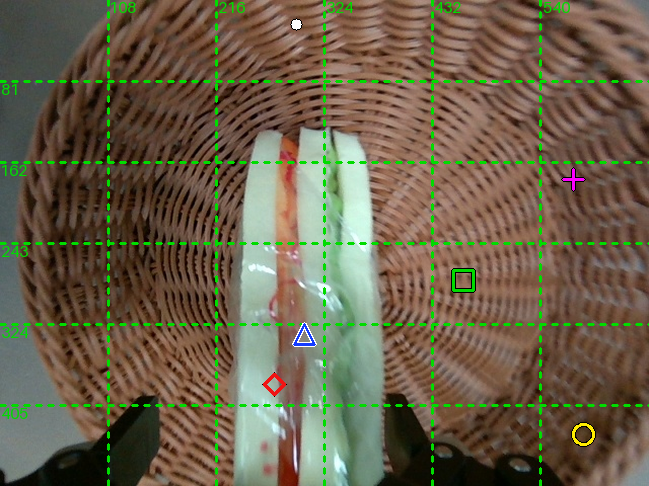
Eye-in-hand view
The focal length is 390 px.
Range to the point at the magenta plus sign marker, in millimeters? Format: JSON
{"answer_mm": 181}
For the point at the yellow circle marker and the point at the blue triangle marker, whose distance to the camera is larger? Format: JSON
{"answer": "point at the yellow circle marker"}
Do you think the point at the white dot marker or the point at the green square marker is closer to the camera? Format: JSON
{"answer": "point at the white dot marker"}
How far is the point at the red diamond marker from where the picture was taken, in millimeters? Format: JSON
{"answer_mm": 140}
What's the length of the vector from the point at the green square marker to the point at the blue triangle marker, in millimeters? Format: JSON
{"answer_mm": 113}
